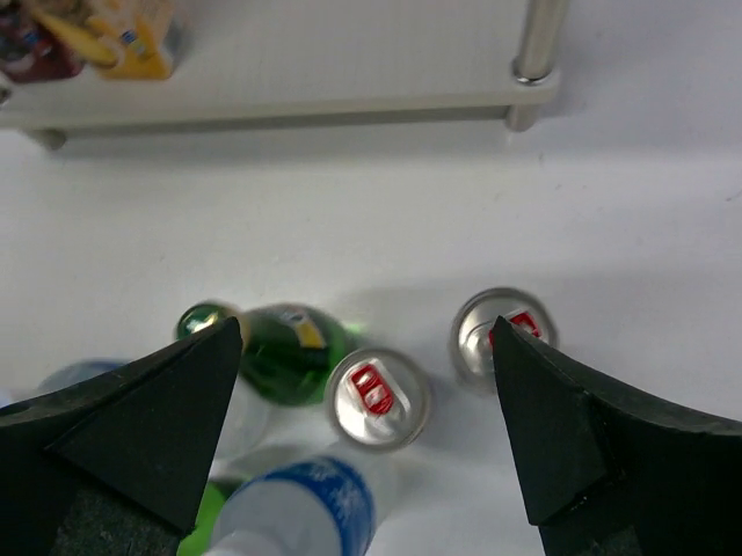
1. Estimate how far the green bottle at (295, 342) sits to the left or right of the gripper tips. Answer in centimetres. Return JSON. Count left as positive.
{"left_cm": 4.1}
2. how much further does the gripper need to advance to be level with the green bottle at (295, 342)
Answer in centimetres. Return JSON.
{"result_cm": 4.8}
